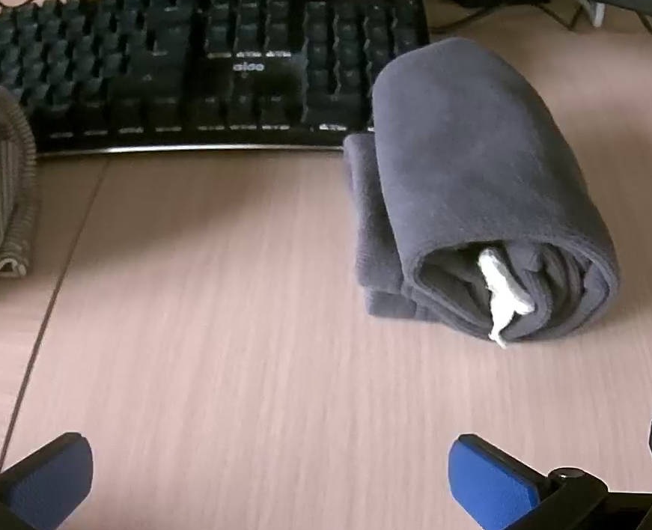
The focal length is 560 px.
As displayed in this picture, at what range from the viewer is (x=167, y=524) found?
0.20m

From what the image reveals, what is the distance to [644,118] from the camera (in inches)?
14.77

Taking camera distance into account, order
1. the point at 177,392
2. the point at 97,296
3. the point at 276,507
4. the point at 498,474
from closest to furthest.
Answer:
the point at 498,474, the point at 276,507, the point at 177,392, the point at 97,296

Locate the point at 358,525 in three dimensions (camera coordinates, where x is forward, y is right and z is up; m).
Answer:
(0.206, 0.015, -0.103)

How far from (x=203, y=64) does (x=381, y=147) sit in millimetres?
144

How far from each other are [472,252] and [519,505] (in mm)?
138

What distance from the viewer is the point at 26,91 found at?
31.0cm

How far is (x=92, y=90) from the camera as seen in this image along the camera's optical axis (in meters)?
0.31

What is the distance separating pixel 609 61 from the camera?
0.42 metres

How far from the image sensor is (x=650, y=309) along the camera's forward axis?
0.28 metres

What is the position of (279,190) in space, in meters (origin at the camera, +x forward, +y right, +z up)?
(0.310, -0.025, 0.042)

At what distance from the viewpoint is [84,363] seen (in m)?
0.24

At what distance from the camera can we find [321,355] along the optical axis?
0.829 ft

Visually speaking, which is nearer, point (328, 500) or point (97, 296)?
point (328, 500)

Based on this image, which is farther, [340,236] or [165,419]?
[340,236]

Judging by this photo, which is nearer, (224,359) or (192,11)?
(224,359)

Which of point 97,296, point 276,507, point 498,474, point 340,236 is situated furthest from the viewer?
point 340,236

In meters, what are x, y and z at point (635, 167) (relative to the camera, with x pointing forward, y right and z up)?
(0.341, 0.214, 0.069)

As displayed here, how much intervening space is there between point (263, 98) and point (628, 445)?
27.0 cm

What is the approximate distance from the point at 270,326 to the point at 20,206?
159mm

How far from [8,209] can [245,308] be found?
0.14 m

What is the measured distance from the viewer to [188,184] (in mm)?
311

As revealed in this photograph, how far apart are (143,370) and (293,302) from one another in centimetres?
7.8
